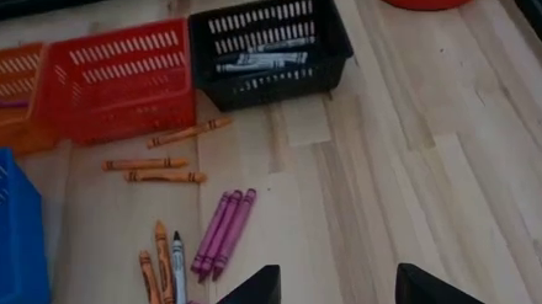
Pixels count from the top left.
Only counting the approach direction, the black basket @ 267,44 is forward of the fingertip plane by 0.40 m.
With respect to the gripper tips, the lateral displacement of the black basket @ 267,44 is 0.05 m left.
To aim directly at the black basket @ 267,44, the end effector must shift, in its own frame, up.
